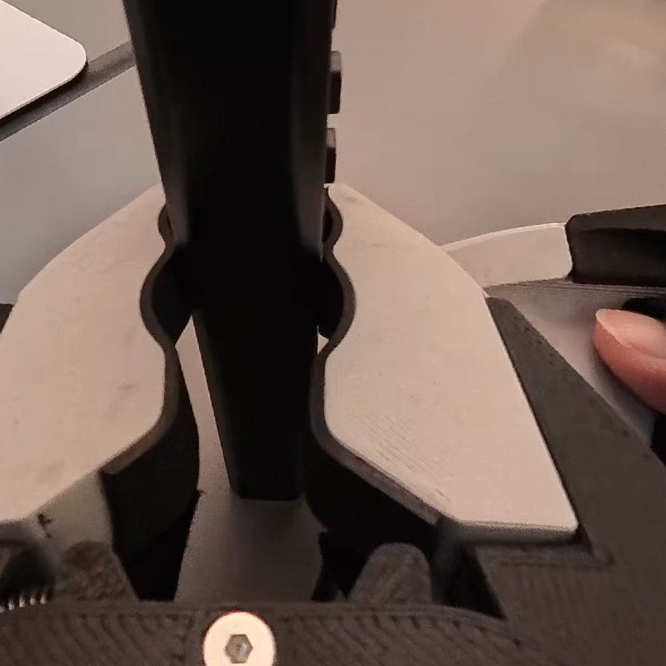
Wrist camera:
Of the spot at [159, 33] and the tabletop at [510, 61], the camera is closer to the spot at [159, 33].
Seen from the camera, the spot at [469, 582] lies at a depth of 2.7 inches.
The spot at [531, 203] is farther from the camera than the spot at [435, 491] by 7.5 inches.
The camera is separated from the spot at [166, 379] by 3.1 inches.
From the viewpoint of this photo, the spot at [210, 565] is 7.0 inches away.
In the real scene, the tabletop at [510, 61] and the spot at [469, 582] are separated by 12.5 inches, point to point.
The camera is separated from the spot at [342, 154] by 10.9 inches.
